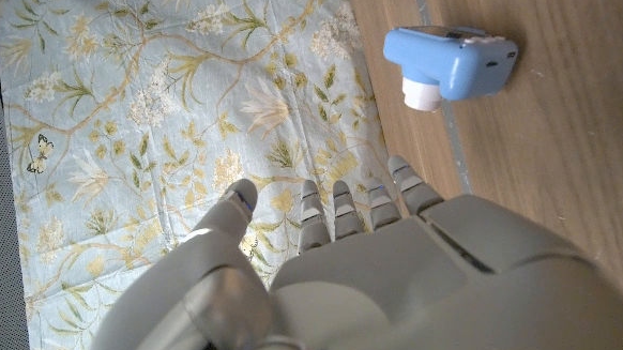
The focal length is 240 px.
Give me the range from the camera to the point at (212, 100).
That's 500 mm.
What distance separates the point at (289, 75) from the camera?
Approximately 503 mm.
depth from camera for the point at (529, 146)
Close to 154 mm.
Which is the far one, the point at (252, 246) or the point at (523, 63)?
The point at (252, 246) is farther.
How far away from the viewer does the point at (264, 112) sit?
Estimated at 487 mm.
Please determine how far apart the point at (523, 63) and the point at (264, 112) are.
Around 413 mm, point to point.
